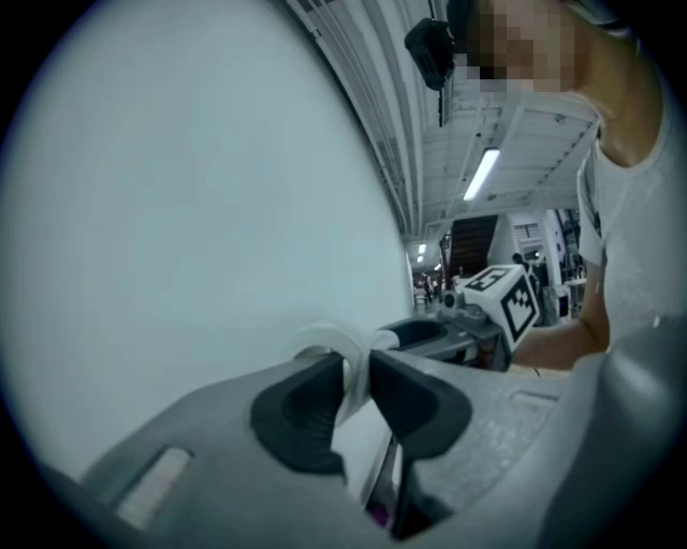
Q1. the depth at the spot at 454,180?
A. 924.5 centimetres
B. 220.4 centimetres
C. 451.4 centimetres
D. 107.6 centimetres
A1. B

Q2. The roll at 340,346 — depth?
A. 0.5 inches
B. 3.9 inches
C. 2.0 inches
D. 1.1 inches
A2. B

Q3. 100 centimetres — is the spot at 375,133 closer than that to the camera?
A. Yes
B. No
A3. B

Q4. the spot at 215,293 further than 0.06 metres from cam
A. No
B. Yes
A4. B

